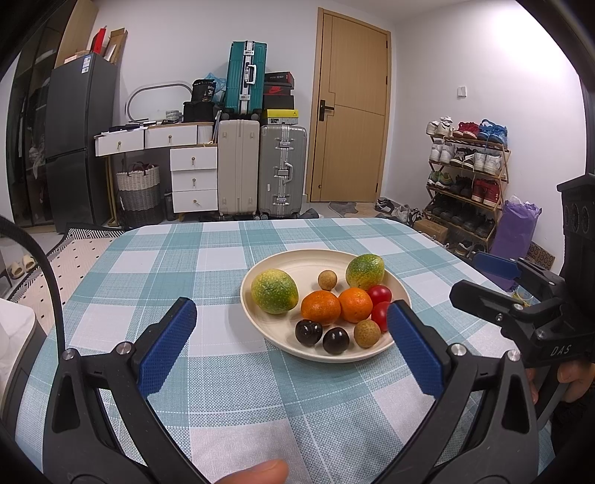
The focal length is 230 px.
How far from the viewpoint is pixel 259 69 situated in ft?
5.181

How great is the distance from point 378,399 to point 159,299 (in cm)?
32.3

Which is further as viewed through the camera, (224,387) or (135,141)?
(135,141)

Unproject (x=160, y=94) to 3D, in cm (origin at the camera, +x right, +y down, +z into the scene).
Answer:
(-131.7, -139.7, 170.5)

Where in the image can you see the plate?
[257,317]

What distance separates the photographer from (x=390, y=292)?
1.000 feet

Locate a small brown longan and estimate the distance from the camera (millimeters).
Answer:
(327, 280), 343 millimeters

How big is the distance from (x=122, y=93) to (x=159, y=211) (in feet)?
4.603

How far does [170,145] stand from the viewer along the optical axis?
1582mm

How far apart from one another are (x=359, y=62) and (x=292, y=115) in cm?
139.9

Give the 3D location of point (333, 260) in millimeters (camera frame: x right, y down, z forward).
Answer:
(76, 50, 414)

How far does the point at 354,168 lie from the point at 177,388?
2.866 m

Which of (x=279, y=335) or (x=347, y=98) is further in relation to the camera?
(x=347, y=98)

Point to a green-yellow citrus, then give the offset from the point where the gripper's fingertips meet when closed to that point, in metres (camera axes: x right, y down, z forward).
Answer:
(274, 291), offset (-0.020, 0.036, 0.141)

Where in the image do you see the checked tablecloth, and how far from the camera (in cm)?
(231, 376), 20.3 cm

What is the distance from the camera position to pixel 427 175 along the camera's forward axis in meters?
2.210

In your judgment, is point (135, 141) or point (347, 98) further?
point (347, 98)

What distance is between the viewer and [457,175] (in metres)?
1.739

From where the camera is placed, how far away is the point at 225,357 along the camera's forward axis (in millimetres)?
226

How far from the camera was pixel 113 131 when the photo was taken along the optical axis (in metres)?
1.421

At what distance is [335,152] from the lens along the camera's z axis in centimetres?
255.9
